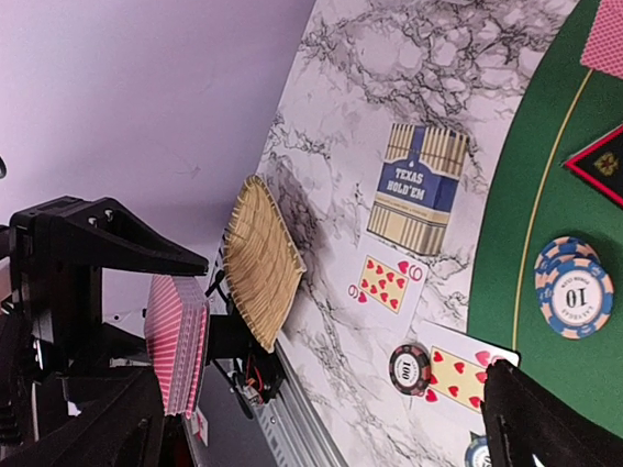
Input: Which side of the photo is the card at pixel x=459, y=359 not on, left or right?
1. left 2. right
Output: 1
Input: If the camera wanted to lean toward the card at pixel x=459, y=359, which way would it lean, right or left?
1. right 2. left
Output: 1
